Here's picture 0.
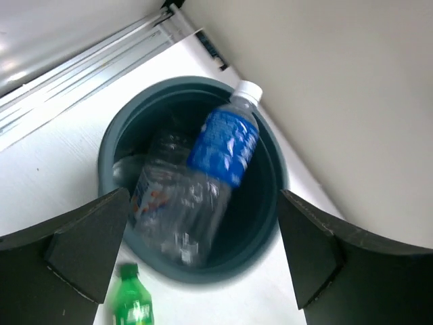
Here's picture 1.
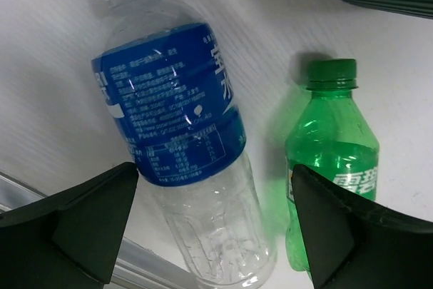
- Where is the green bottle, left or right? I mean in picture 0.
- Left.
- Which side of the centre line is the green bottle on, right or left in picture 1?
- Right.
